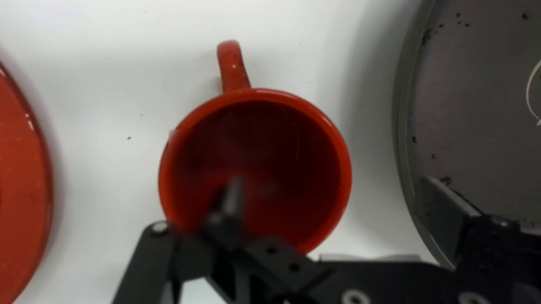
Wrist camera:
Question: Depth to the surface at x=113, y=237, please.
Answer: Approximately 234 millimetres.

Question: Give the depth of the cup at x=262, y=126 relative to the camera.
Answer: Approximately 219 millimetres.

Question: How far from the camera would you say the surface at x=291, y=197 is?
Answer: Approximately 205 millimetres.

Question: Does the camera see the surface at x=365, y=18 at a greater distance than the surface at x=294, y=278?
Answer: Yes.

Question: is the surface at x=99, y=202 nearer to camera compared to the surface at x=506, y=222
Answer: No.

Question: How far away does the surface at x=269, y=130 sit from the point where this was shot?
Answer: Approximately 219 millimetres.

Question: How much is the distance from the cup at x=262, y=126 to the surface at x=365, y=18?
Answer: Approximately 103 millimetres.

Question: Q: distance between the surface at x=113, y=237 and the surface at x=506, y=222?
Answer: Approximately 241 millimetres.

